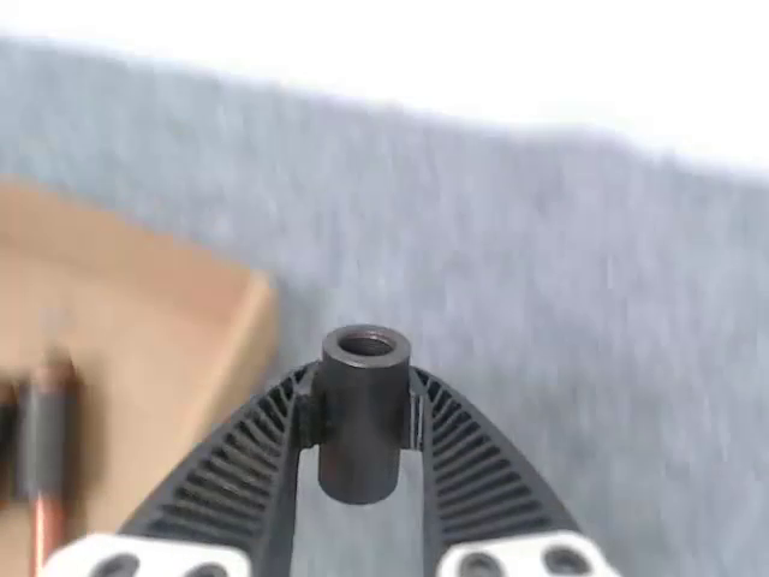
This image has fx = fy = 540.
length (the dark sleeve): 3.8 centimetres.
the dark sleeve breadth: 2.0 centimetres.
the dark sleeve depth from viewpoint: 10.8 centimetres.
